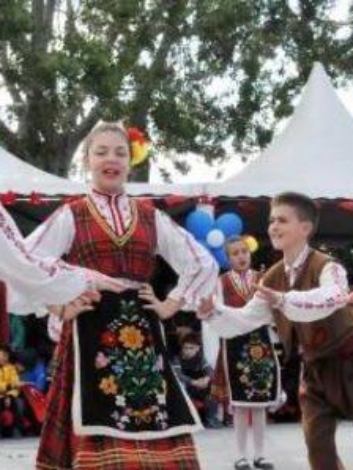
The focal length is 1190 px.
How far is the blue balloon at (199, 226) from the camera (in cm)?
1109.4
